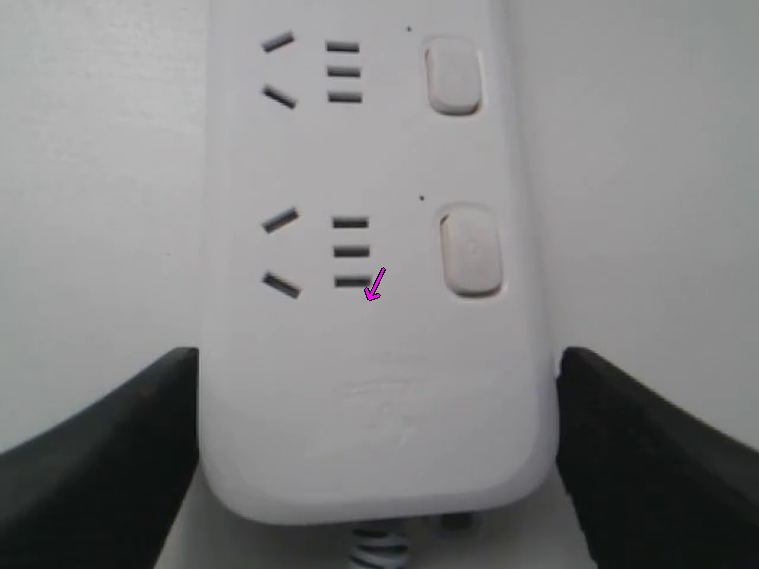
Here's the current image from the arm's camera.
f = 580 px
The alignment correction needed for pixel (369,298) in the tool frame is zero centimetres to the left and two centimetres up.
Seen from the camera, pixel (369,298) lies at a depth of twelve centimetres.
